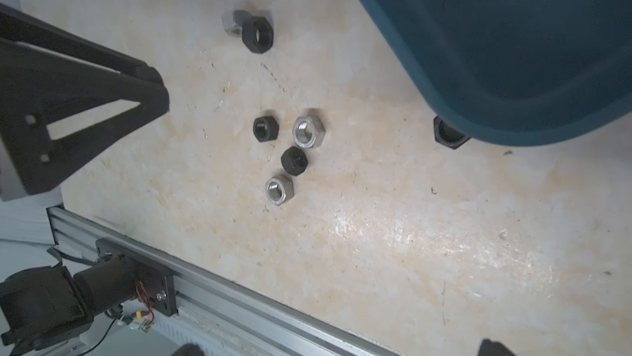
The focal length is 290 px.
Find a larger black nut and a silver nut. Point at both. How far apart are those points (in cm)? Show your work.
Larger black nut: at (258, 31), depth ≈ 23.5 cm
Silver nut: at (309, 129), depth ≈ 24.5 cm
Gap in the image plane ≈ 8.4 cm
Depth gap = 24.5 - 23.5 = 1.0 cm
Straight-line distance = √(gap in the image plane² + depth gap²) = √(8.4² + 1.0²) = 8.5 cm
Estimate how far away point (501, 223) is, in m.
0.189
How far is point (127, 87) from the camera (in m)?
0.156
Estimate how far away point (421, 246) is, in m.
0.219
